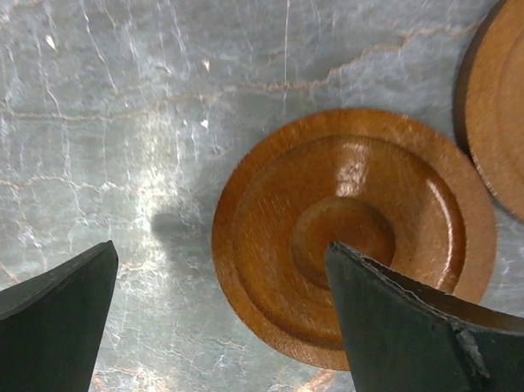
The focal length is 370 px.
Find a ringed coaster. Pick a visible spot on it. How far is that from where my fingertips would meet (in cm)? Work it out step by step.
Where the fingertips would meet: at (219, 249), depth ≈ 15.0 cm
Ringed coaster: at (355, 178), depth ≈ 14.5 cm
Ahead = object depth - fingertip depth = 14.5 - 15.0 = -0.5 cm
Right of the fingertips ≈ 5.3 cm
Down from the fingertips ≈ -2.8 cm
Distance = √(ahead² + right² + down²) = √((-0.5)² + 5.3² + (-2.8)²) = 6.0 cm
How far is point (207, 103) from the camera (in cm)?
15.8
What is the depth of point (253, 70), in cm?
15.2
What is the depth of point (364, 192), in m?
0.146
